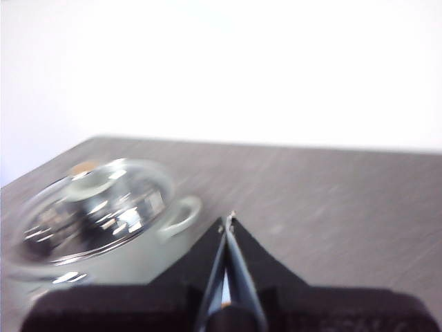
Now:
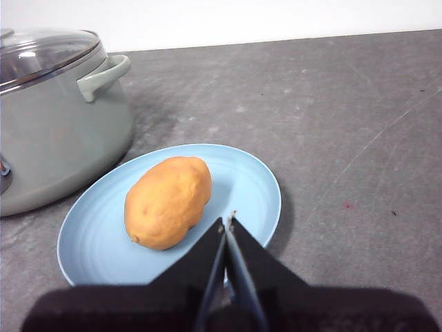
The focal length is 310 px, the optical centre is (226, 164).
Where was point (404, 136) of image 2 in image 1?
[419, 288]
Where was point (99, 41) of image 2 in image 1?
[173, 190]
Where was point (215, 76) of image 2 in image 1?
[255, 183]
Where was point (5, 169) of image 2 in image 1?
hidden
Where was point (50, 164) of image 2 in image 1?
hidden
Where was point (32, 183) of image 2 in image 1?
hidden
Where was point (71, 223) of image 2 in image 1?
out of view
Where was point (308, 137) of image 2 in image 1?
[337, 274]
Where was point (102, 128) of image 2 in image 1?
[170, 260]
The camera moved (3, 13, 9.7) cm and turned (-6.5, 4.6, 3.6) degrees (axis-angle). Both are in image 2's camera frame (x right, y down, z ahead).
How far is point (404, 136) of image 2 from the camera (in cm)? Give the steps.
Match in image 1: (419, 288)
Lens distortion: small
Without the rotation = (419, 288) rotated by (6.5, -4.6, -3.6) degrees = (386, 234)
Disparity in y = 234 − 136 = 98 px
Pixels from centre = 234 − 164 = 70 px
Depth = (focal length × move down − pixels from centre × move ahead) / disparity = (310 × 13 − 70 × 9.7) / 98 = (4030 − 679) / 98 = 3351 / 98 = 34.2 cm
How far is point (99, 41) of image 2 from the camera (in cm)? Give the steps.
Match in image 1: (173, 190)
Lens distortion: small
Without the rotation = (173, 190) rotated by (6.5, -4.6, -3.6) degrees = (148, 159)
Disparity in y = 159 − 41 = 118 px
Pixels from centre = 159 − 164 = -5 px
Depth = (focal length × move down − pixels from centre × move ahead) / disparity = (310 × 13 − (-5) × 9.7) / 118 = (4030 − (-48.5)) / 118 = 4078.5 / 118 = 34.6 cm
